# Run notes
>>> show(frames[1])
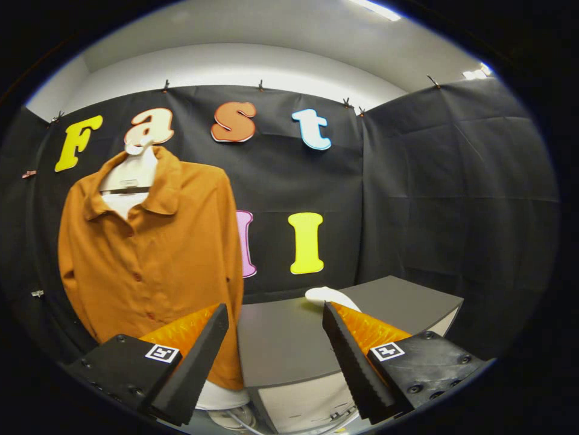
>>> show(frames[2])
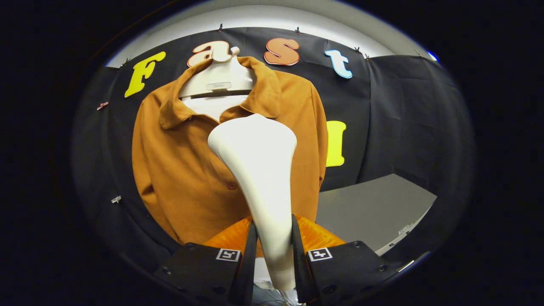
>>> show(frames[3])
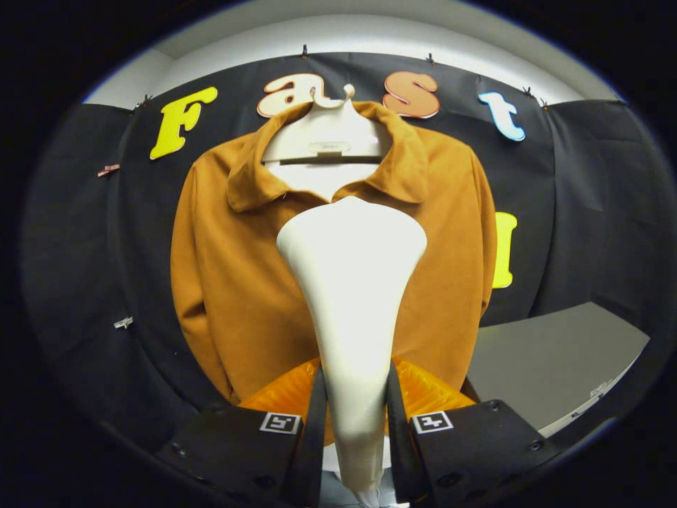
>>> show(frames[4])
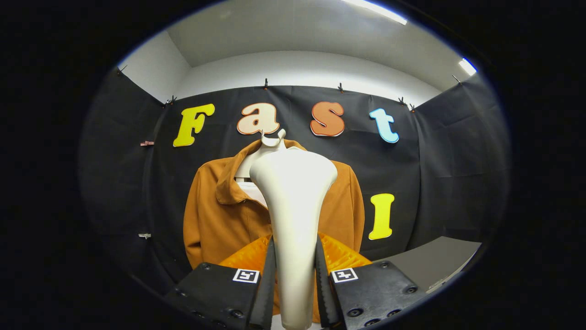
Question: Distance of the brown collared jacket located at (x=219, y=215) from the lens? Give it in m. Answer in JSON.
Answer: {"result_m": 0.276}

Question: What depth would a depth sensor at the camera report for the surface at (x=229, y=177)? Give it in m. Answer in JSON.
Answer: {"result_m": 0.268}

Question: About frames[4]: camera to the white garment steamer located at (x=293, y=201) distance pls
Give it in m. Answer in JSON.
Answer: {"result_m": 0.118}

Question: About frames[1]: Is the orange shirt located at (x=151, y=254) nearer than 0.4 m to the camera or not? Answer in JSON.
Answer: {"result": true}

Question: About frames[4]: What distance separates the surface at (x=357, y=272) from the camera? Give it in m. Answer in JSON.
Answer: {"result_m": 0.060}

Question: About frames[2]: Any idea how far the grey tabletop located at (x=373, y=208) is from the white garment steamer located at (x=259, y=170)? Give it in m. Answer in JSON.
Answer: {"result_m": 0.417}

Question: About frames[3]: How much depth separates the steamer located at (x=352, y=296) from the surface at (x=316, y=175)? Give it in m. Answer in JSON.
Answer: {"result_m": 0.103}

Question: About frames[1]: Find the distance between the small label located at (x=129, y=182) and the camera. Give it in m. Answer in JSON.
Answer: {"result_m": 0.291}

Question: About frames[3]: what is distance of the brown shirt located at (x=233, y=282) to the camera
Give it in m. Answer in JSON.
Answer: {"result_m": 0.212}

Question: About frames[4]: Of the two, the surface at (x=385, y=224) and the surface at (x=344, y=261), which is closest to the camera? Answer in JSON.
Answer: {"result": "surface at (x=344, y=261)"}

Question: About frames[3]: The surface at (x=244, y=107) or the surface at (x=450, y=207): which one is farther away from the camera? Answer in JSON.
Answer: {"result": "surface at (x=244, y=107)"}

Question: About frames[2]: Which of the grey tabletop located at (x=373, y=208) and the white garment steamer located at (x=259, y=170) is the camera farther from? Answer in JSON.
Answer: {"result": "grey tabletop"}

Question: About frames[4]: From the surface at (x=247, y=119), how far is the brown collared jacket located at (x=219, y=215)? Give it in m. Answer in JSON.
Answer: {"result_m": 0.651}

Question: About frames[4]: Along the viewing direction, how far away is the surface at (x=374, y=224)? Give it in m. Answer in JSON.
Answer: {"result_m": 0.751}

